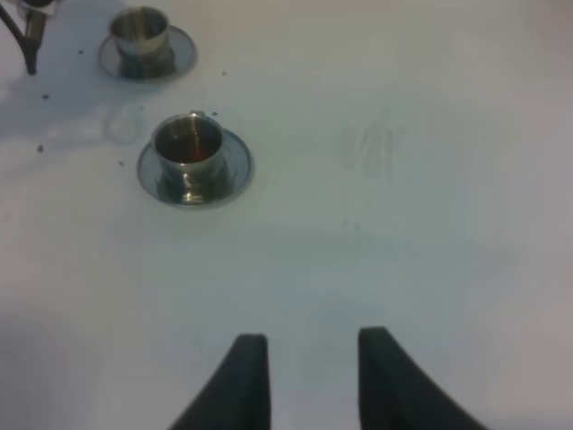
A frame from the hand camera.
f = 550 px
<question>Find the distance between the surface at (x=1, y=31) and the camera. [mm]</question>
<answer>601 mm</answer>
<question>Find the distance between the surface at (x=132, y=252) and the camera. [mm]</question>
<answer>435 mm</answer>
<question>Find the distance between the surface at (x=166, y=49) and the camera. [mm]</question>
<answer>564 mm</answer>
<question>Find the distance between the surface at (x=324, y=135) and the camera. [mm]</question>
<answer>522 mm</answer>
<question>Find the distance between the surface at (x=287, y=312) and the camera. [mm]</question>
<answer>406 mm</answer>
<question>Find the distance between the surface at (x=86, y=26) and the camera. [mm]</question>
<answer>612 mm</answer>
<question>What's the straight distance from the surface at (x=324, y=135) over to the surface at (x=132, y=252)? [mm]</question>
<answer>207 mm</answer>
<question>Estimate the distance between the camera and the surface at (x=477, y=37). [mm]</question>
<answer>627 mm</answer>
